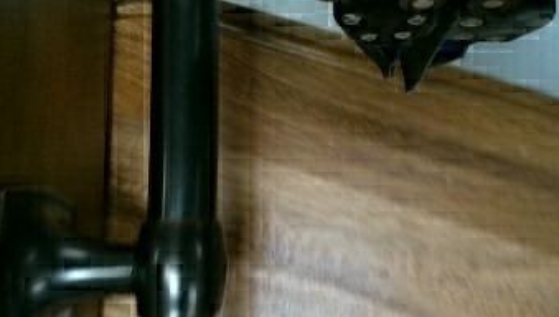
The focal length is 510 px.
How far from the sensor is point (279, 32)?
235 mm

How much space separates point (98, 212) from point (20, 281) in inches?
2.97

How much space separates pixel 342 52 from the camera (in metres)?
0.231

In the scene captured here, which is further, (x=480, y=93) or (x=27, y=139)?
(x=480, y=93)

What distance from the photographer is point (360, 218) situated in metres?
0.219

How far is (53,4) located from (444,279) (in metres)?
0.188

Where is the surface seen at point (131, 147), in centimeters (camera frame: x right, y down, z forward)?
(-6.7, -0.5, 23.3)

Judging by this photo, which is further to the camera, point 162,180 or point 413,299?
point 413,299

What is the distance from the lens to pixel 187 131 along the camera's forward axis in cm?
16.2

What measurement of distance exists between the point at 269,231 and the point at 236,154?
0.038 meters

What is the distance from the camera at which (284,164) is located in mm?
226

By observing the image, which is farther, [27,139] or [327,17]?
[327,17]

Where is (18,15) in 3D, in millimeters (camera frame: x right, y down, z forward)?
(-85, -46, 171)

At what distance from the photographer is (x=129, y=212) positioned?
0.229m

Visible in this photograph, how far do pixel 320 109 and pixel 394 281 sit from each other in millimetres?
81

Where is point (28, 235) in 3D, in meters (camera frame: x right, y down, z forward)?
(-0.073, 0.022, 0.152)

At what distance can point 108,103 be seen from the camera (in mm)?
237

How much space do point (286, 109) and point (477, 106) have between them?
85mm

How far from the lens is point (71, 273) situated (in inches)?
6.00

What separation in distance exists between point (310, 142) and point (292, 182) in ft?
0.064

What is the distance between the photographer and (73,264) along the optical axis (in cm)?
15.3
